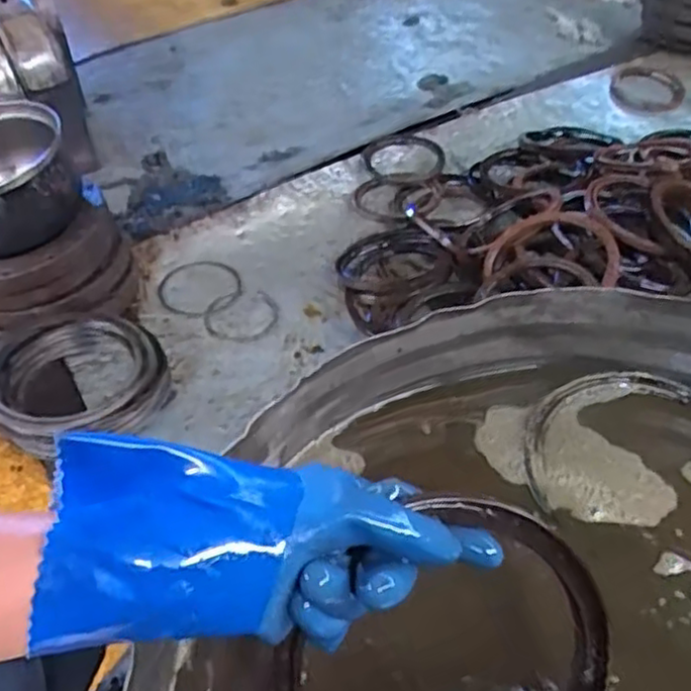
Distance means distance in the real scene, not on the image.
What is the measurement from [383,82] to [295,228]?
0.655m

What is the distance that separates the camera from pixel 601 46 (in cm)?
187.3

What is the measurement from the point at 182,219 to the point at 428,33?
106.8 cm

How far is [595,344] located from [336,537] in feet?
1.135

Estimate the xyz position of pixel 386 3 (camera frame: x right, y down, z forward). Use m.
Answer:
(0.116, -0.966, 2.031)

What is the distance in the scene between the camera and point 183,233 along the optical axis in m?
1.163

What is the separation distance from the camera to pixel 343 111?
1541 millimetres

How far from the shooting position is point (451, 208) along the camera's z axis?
1270 millimetres

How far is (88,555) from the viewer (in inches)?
12.38

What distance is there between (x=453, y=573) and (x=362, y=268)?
27.52 inches

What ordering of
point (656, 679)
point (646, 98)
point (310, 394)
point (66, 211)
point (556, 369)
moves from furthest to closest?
1. point (646, 98)
2. point (66, 211)
3. point (556, 369)
4. point (310, 394)
5. point (656, 679)

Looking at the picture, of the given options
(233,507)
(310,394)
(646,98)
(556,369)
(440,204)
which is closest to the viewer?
(233,507)

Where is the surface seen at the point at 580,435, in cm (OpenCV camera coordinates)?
(18.9, 7.3, 57.8)

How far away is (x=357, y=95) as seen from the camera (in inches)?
64.54

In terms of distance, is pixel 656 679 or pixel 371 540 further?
pixel 656 679

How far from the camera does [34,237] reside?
954 mm

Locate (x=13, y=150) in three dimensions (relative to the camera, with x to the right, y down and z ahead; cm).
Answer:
(-47.8, -28.1, 103.1)

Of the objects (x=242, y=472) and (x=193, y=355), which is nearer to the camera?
(x=242, y=472)

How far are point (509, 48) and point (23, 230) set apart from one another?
1.409m

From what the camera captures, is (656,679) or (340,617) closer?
(340,617)

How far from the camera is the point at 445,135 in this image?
4.680ft

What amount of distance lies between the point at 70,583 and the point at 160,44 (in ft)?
5.599

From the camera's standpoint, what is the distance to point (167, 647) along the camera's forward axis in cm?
45.1
